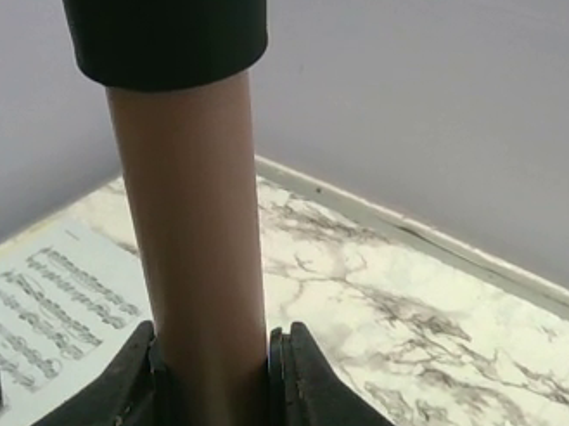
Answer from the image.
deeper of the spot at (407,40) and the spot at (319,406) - the spot at (407,40)
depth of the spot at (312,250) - 66.9 cm
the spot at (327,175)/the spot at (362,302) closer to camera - the spot at (362,302)
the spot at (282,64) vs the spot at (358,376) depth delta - 19.4 cm
